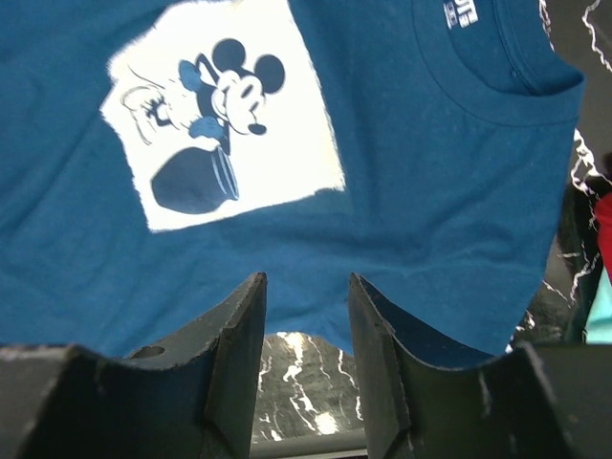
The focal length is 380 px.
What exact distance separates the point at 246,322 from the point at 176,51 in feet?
0.90

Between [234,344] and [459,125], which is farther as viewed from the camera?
[459,125]

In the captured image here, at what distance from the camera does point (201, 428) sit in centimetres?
6.4

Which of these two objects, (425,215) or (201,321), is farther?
(425,215)

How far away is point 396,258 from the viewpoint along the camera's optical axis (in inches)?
12.39

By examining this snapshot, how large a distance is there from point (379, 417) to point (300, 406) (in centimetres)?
31.8

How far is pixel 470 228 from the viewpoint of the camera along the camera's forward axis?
0.975ft

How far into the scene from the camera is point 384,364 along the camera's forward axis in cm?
7.8

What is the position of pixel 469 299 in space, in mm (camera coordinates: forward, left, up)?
(315, -135, -56)

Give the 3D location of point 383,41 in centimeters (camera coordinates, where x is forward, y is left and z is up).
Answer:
(27.3, -5.4, 14.1)

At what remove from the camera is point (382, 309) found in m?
0.10

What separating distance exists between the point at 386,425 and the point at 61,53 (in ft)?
1.25

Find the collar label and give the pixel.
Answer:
(464, 12)

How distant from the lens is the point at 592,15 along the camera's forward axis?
0.822ft

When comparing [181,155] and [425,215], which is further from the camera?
[181,155]

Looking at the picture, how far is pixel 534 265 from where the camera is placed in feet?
0.98

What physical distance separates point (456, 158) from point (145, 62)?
0.858 ft

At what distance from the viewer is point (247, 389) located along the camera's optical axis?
0.347 ft
